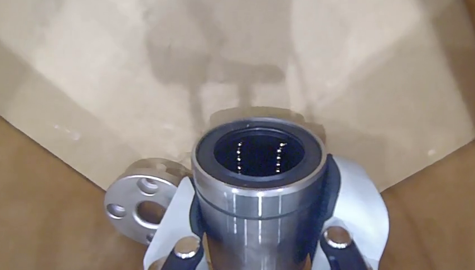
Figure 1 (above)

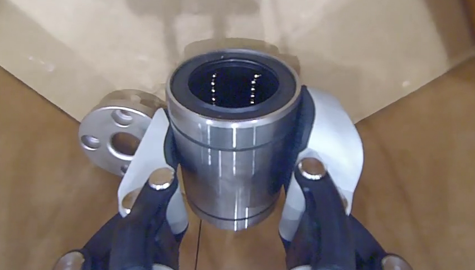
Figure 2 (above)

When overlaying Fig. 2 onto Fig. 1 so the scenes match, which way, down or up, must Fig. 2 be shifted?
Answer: down
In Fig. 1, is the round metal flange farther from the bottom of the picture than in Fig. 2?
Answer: no
